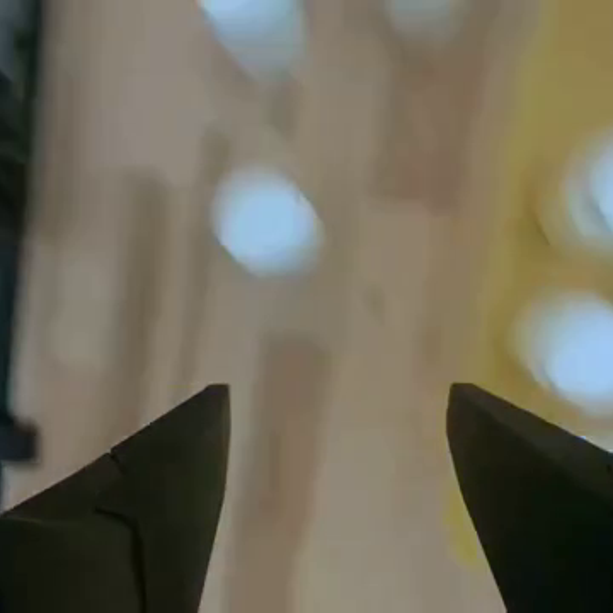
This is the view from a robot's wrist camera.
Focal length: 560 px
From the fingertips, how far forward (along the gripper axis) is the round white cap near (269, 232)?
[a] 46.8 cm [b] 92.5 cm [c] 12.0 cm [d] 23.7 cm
[c] 12.0 cm
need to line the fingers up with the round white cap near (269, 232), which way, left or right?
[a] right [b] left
[b] left
